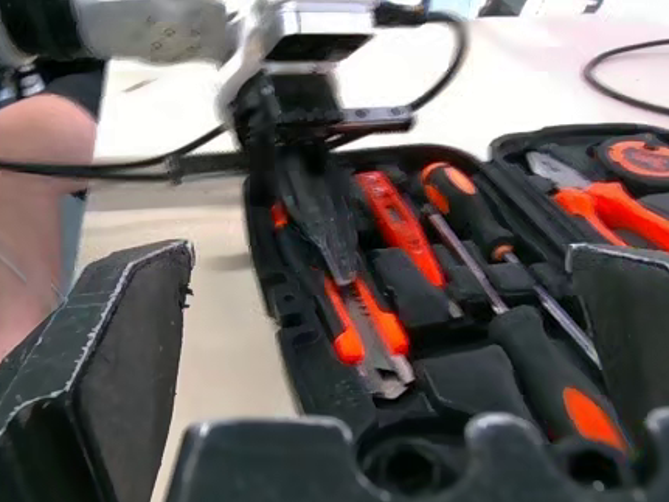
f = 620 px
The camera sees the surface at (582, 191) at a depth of 33.0 cm.
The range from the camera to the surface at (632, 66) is 62.0 cm.
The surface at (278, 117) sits 27.8 cm from the camera.
